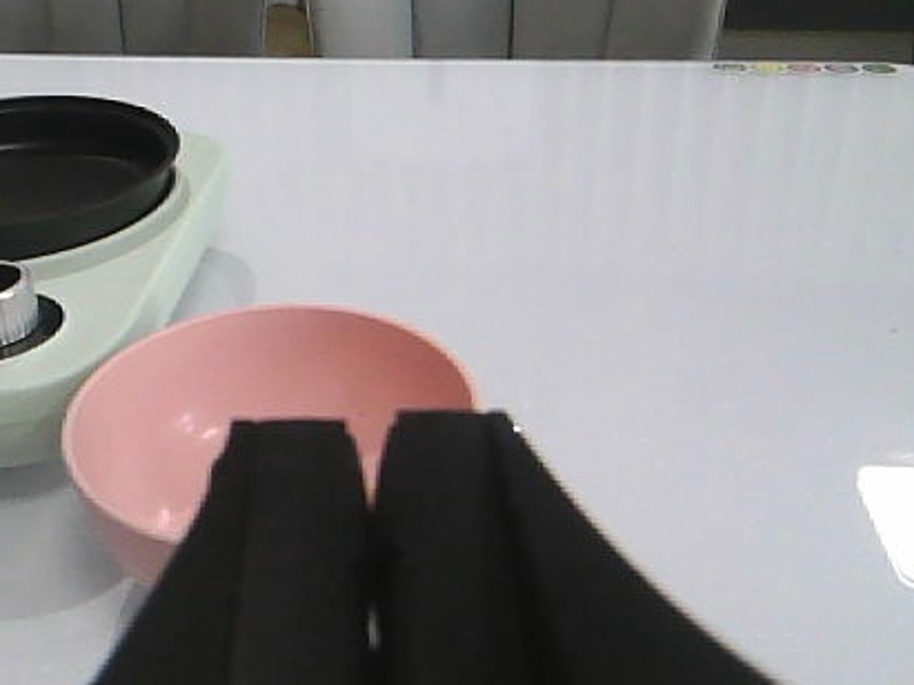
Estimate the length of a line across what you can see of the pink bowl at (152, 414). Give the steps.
True span ≈ 12.9 cm
Edge pixels: (81, 488), (427, 340)
Span in pixels = √((427 − 81)² + (488 − 340)²) = 376 px
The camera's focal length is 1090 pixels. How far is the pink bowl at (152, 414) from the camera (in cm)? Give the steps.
Distance = focal length × true span / span in pixels = 1090 × 12.9 / 376 = 37.4 cm
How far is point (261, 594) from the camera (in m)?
0.08
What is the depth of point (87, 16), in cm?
179.0
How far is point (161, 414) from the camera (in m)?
0.38
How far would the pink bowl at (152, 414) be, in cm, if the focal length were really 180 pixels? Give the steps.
Distance = focal length × true span / span in pixels = 180 × 12.9 / 376 = 6.2 cm
